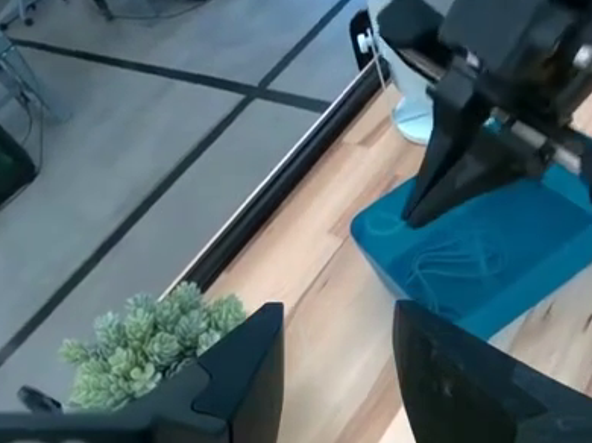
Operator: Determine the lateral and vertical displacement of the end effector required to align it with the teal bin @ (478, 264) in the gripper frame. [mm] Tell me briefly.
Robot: Shift 116 millimeters to the right and 79 millimeters down.
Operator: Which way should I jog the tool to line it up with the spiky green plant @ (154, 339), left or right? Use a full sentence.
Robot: To reach the spiky green plant @ (154, 339), the hand has to go left.
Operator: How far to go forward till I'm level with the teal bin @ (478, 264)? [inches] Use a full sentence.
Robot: The along-axis distance from the fingertips to the teal bin @ (478, 264) works out to 9 inches.
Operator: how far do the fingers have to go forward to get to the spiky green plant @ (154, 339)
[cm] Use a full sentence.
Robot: Along the gripper's pointing direction, the spiky green plant @ (154, 339) lies ahead of the fingertips by 17 centimeters.
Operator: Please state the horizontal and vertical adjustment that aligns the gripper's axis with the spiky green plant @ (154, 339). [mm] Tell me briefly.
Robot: Go 99 millimeters to the left and 105 millimeters down.
